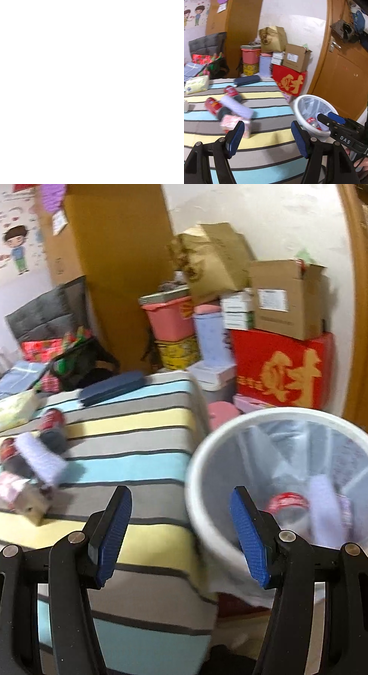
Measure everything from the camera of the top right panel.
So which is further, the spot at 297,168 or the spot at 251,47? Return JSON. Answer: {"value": "spot at 251,47"}
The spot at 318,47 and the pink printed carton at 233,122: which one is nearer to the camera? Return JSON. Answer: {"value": "pink printed carton at 233,122"}
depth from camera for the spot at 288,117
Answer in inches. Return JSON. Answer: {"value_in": 11.4}
